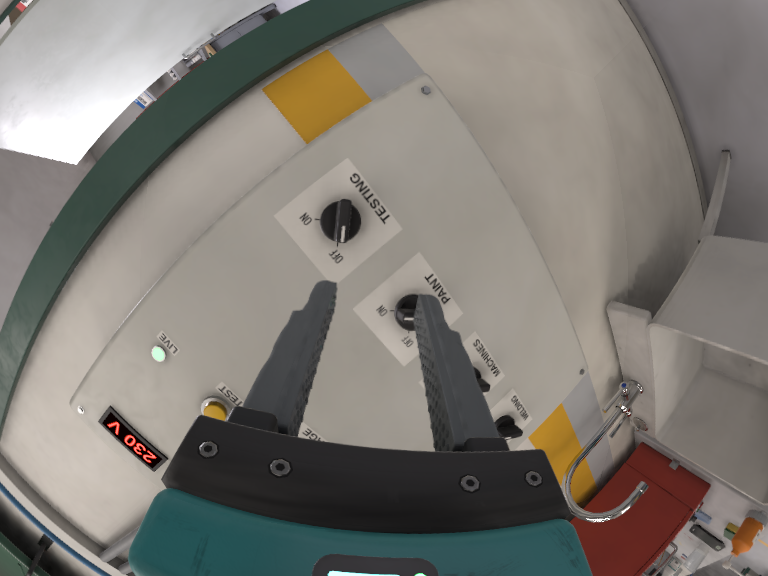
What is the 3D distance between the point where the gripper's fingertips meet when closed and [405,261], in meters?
0.130

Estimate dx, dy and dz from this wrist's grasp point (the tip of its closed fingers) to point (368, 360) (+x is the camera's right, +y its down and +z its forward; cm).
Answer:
(-1.1, 6.4, 13.1)

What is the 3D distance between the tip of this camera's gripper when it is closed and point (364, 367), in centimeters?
15.0

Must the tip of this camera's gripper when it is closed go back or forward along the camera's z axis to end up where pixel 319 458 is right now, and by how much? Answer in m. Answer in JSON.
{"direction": "back", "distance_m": 0.115}

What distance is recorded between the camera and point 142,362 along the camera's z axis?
0.776 feet

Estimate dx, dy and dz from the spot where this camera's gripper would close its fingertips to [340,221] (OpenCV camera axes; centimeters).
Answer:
(-3.0, -6.0, 7.3)

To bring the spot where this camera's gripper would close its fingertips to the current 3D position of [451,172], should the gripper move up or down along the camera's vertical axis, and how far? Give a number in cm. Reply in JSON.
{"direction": "up", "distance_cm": 12.1}

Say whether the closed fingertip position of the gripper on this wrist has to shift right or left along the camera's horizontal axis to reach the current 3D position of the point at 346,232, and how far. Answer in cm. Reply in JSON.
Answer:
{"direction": "left", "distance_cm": 2.6}

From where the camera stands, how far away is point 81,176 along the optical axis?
6.505 ft

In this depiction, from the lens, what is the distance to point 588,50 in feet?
1.495

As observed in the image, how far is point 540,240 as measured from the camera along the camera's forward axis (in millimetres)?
487

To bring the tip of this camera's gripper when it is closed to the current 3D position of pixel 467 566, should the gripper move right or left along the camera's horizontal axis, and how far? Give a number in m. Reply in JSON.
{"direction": "right", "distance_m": 0.018}

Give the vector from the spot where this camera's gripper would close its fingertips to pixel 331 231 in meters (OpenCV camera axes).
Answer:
(-0.040, -0.055, 0.091)

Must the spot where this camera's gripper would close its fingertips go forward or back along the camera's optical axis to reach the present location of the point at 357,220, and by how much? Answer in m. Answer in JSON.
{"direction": "forward", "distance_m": 0.095}

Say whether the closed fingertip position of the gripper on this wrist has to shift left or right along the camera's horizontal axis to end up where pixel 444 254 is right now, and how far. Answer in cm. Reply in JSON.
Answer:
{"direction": "right", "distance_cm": 6.4}

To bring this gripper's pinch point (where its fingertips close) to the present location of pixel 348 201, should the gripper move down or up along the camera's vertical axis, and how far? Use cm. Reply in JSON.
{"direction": "up", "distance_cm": 7.6}

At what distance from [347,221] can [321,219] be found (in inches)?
1.09

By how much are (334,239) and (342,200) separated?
3.4 cm

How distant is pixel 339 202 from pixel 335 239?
0.099 feet

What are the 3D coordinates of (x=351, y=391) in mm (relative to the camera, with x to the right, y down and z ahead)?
(-33, 104, 301)
